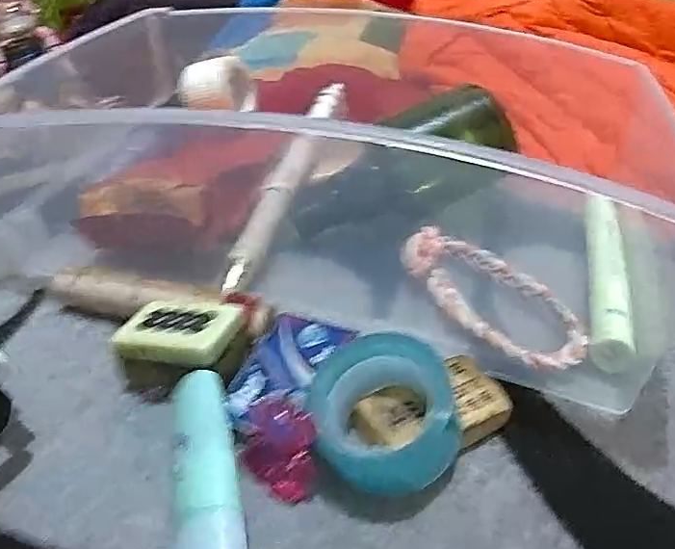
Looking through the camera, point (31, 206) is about 0.193 m away.
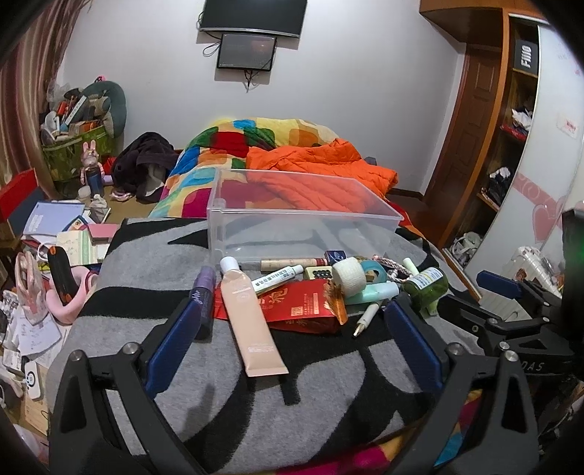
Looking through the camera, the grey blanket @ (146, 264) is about 0.230 m away.
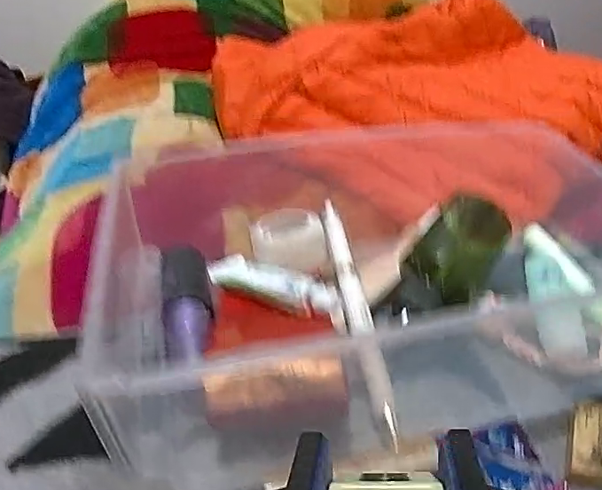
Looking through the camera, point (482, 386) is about 0.188 m away.
